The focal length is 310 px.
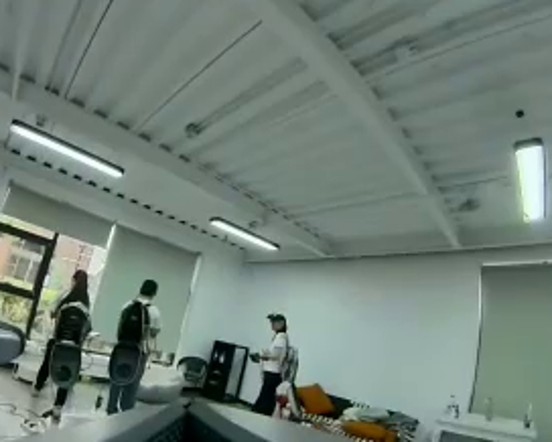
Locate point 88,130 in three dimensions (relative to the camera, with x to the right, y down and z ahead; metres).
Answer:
(-1.661, -0.878, 2.422)

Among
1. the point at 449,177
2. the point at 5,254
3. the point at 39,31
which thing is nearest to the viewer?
the point at 39,31

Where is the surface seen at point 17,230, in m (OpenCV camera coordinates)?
(-3.634, 0.048, 3.370)

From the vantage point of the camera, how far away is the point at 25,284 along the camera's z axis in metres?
3.362

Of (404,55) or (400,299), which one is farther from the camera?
(400,299)

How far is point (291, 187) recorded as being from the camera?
11.308 feet

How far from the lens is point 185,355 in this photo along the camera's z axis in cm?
490.9

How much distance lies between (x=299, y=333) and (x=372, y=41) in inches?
167.60

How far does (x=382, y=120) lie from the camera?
81.88 inches

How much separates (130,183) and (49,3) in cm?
276.6

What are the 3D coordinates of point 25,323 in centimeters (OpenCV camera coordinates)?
(-353.0, 144.6, 326.9)

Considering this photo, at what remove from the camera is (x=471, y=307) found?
360.1 centimetres

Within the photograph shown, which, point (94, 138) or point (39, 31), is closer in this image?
point (39, 31)

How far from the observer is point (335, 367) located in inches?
168.19

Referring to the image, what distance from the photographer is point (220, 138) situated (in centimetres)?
274.7

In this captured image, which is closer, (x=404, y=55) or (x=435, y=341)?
(x=404, y=55)

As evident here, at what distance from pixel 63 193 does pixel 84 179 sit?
0.427 meters

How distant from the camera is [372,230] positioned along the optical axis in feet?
13.774

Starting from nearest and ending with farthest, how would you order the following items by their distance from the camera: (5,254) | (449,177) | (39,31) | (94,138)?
(39,31) < (94,138) < (449,177) < (5,254)

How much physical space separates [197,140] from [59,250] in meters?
2.924

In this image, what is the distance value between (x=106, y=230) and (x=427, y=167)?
4.396m

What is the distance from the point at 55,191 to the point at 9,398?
118.36 inches

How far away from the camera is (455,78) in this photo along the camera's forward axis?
5.930 feet
